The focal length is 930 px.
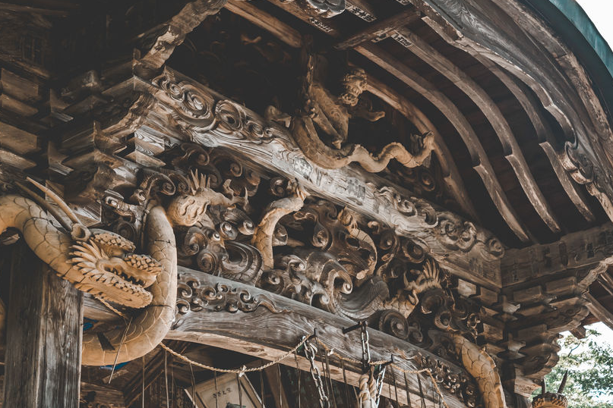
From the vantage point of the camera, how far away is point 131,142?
4815 mm

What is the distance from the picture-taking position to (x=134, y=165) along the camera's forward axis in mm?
4924

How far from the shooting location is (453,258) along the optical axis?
23.8 ft

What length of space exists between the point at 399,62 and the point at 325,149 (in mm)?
1034

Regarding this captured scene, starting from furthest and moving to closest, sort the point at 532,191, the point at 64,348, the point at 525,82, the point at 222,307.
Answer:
the point at 532,191 → the point at 525,82 → the point at 222,307 → the point at 64,348

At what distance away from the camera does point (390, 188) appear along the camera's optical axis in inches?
263

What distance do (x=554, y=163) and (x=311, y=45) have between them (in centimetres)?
220

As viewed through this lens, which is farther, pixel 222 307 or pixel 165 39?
pixel 222 307

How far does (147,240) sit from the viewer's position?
4727 millimetres

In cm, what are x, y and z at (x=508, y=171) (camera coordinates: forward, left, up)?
(741, -163, 27)

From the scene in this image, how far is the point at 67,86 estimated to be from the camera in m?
4.47

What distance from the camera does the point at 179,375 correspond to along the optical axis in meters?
7.94

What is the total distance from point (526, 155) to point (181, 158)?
325cm

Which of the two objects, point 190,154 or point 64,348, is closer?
point 64,348

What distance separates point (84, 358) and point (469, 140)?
3.72 meters

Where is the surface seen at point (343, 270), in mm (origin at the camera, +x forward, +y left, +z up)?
(6090, -245, -436)

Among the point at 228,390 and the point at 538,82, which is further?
the point at 228,390

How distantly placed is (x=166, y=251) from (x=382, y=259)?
2.30m

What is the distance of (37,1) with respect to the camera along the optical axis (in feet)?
14.3

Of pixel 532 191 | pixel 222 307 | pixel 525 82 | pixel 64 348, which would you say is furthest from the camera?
pixel 532 191

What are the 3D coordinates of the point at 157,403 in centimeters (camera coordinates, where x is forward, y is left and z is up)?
(773, 123, -164)

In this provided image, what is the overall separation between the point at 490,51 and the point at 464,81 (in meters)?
0.96

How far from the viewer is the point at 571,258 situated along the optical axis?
7.51 m
